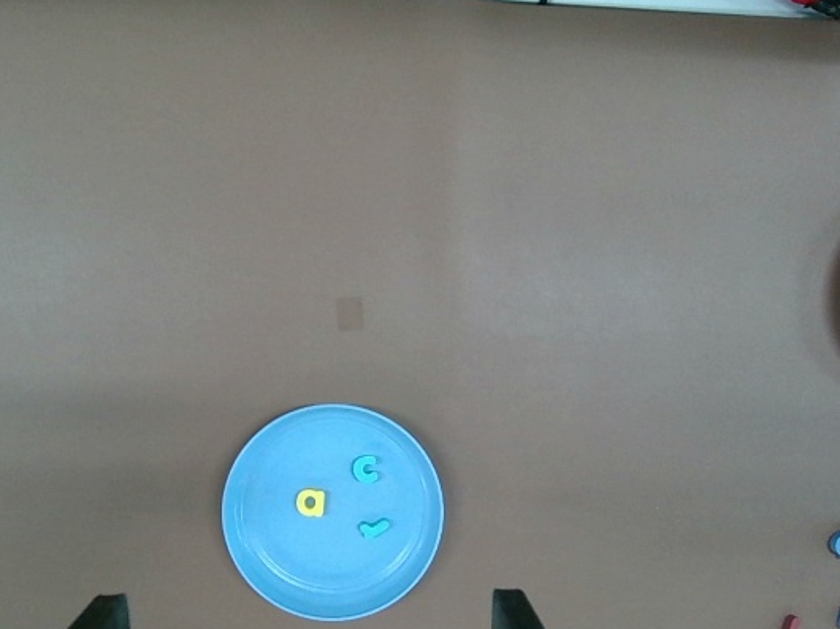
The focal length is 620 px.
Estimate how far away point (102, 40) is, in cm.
53.9
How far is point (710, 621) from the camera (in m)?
0.585
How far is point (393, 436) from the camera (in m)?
0.557
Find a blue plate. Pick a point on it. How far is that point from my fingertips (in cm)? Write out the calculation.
Where the fingertips would meet: pixel (315, 606), depth ≈ 16.4 cm
Blue plate: pixel (303, 566), depth ≈ 56.8 cm
Forward = object depth - fingertip depth = 56.8 - 16.4 = 40.4 cm
Right of the fingertips ≈ -3.6 cm
Down from the fingertips ≈ 11.6 cm
Straight-line distance = sqrt(forward^2 + right^2 + down^2) = sqrt(40.4^2 + (-3.6)^2 + 11.6^2) = 42.2 cm
